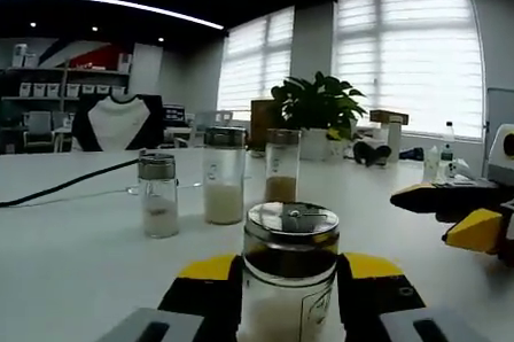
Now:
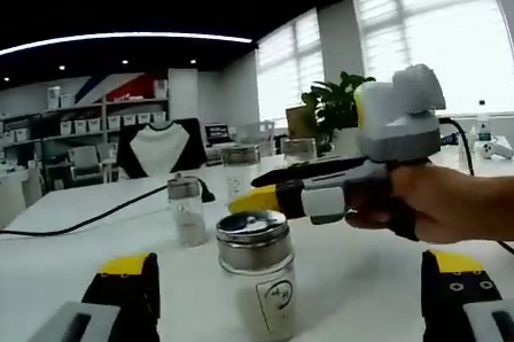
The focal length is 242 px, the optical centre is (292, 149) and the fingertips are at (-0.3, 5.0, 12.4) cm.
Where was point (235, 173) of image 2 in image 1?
[215, 157]
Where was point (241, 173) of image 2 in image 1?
[220, 158]
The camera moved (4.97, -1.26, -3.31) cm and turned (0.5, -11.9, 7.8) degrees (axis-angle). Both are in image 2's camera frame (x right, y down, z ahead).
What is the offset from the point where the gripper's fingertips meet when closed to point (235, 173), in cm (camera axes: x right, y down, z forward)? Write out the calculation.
Same point in image 1: (215, 157)
Lens distortion: small
With the camera's turn undone = (215, 157) rotated by (-0.5, 11.9, -7.8) degrees = (269, 165)
Shift in x = 269 - 235 = 34 px
Pixels from centre = 269 - 292 = -23 px
Depth = (focal length * move right - pixels from centre * move ahead) / shift = (242 * 4.97 - (-23) * (-3.31)) / 34 = (1202.74 - 76.13) / 34 = 1126.61 / 34 = 33.1 cm
Right of the camera: about -7.9 cm
Down from the camera: about 3.3 cm
Offset = (right, down, depth) - fingertips = (-7.9, 3.3, 33.1) - (-0.3, 5.0, 12.4) = (-7.6, -1.7, 20.7) cm
Between the fingers? no
